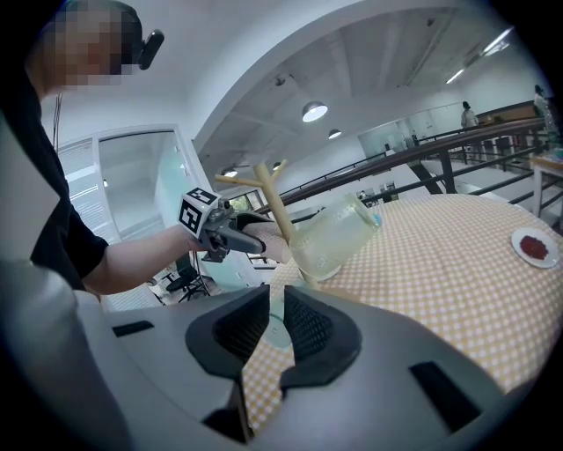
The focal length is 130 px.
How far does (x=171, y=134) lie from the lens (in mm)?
1192

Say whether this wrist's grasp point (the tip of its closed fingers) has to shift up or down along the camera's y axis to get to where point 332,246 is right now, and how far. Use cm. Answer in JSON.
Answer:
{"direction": "up", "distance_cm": 2.6}

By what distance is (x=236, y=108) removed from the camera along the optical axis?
2705 mm

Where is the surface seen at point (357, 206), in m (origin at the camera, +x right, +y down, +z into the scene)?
(0.084, -0.017, 0.130)

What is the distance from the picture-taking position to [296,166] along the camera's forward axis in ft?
21.970

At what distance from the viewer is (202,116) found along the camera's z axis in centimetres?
116.1

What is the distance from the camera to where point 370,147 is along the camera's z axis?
189.96 inches

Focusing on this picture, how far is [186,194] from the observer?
225mm

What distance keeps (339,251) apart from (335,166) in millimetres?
6823

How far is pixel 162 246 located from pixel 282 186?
7615 millimetres

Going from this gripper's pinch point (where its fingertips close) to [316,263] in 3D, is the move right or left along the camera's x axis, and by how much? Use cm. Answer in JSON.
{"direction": "right", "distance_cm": 5.4}

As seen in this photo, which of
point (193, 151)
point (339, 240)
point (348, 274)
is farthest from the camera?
point (193, 151)

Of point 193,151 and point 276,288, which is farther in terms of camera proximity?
point 193,151

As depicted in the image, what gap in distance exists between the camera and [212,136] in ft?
10.871

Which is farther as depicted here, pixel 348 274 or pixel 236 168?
pixel 236 168

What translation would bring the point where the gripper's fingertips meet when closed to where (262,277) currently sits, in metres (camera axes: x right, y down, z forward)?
(-0.222, 0.717, 1.664)

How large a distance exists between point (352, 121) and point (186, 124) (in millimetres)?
6021

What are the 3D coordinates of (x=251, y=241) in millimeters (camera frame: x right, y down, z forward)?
(-49, 33, 228)

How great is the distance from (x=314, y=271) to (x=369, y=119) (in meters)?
6.868

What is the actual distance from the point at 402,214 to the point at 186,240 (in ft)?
2.559

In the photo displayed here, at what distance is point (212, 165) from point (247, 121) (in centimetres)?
198.1

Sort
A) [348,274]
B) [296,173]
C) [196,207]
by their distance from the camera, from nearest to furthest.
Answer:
1. [196,207]
2. [348,274]
3. [296,173]

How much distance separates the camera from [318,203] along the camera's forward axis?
6897mm

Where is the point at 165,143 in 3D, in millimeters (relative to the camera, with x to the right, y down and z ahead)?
(-1485, -1045, 1273)

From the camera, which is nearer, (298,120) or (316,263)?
(316,263)

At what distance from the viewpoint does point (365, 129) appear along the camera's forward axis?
440.0 centimetres

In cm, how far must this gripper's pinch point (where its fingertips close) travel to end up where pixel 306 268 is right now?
7.4
